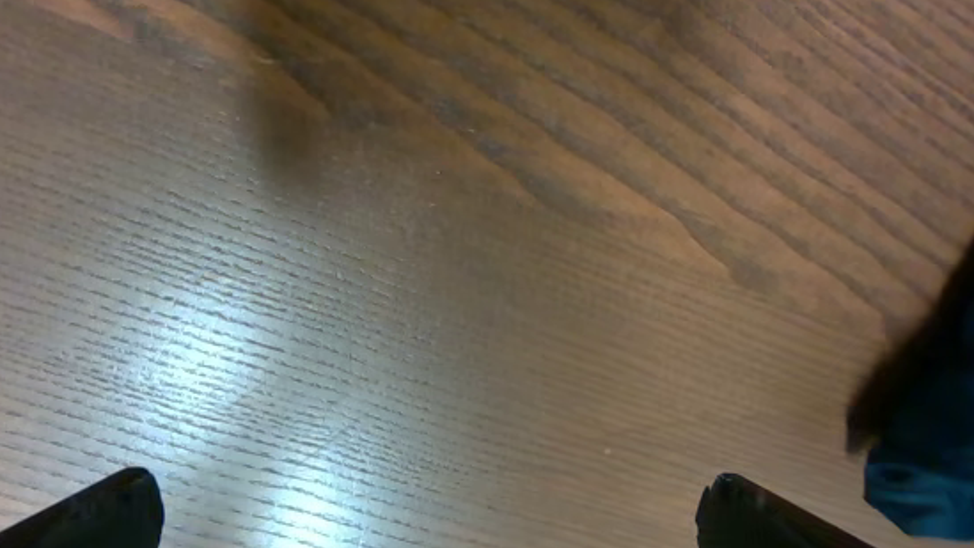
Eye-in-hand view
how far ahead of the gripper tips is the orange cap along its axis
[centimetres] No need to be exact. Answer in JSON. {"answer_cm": null}
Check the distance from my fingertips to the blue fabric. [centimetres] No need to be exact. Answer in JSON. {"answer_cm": 26}
